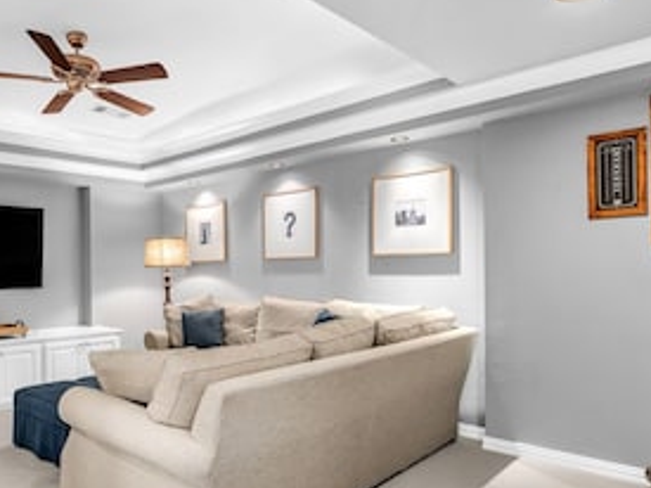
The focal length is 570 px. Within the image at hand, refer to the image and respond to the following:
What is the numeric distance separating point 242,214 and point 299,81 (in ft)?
6.51

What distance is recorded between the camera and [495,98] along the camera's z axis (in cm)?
393

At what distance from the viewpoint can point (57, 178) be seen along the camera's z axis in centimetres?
545

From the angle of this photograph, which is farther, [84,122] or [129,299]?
[129,299]

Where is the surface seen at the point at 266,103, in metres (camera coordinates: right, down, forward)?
(-0.54, -1.15, 4.80)

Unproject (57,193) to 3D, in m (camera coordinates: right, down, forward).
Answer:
(-2.94, -0.55, 5.83)

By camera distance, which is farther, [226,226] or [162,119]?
[226,226]

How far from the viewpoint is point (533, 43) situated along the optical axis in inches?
132

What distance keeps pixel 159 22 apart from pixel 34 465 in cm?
276

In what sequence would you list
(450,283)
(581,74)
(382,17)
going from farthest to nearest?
(450,283) > (581,74) > (382,17)

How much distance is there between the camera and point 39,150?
4.92m

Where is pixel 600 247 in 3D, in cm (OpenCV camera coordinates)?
(158, 4, 381)

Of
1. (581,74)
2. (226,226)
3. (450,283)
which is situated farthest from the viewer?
(226,226)

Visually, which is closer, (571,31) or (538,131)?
(571,31)

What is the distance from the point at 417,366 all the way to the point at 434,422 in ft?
2.26

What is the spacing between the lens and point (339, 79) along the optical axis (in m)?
4.34

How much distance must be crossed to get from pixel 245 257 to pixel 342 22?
10.0 feet

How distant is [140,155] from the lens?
593 centimetres

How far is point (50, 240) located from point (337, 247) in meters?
3.07

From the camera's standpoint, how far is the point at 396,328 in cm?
347

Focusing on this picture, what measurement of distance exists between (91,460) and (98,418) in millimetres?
283

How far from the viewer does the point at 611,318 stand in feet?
12.3

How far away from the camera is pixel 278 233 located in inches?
221
